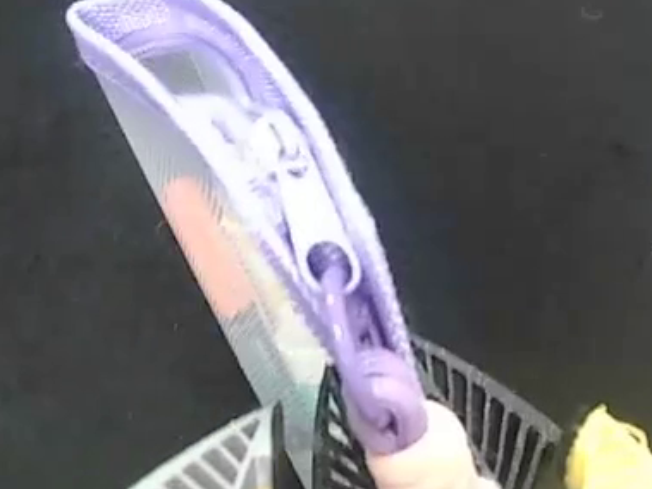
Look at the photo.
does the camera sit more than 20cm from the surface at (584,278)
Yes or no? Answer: Yes.
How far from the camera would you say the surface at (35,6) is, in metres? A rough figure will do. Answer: Close to 0.29m.
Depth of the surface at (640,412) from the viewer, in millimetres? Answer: It's 388mm away.
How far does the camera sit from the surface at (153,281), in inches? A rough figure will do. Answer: It's 12in away.
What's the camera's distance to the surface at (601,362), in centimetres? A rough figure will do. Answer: That's 38cm.
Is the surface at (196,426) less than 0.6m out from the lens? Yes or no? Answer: Yes.
